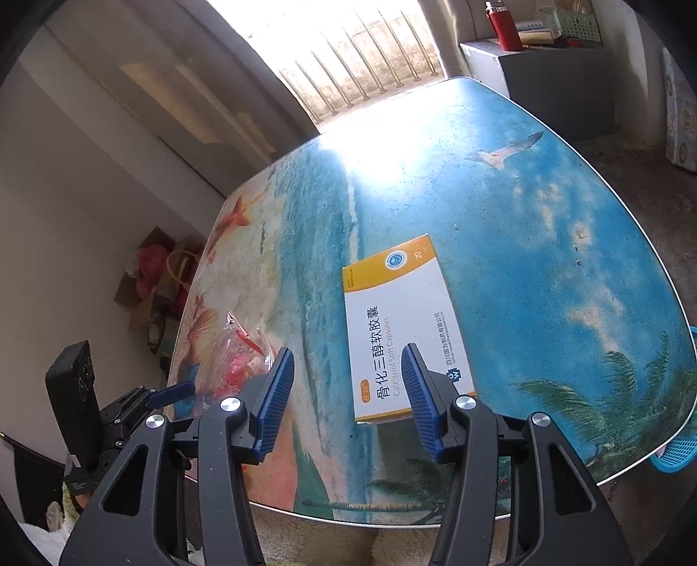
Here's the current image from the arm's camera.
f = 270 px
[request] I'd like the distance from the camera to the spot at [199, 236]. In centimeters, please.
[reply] 114.2
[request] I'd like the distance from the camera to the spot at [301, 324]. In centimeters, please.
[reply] 24.7
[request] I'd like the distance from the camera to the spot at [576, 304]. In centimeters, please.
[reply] 13.0
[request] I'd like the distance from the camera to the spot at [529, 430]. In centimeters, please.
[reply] 6.3
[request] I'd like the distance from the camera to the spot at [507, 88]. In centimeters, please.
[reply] 56.0
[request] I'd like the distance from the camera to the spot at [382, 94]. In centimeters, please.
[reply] 167.7
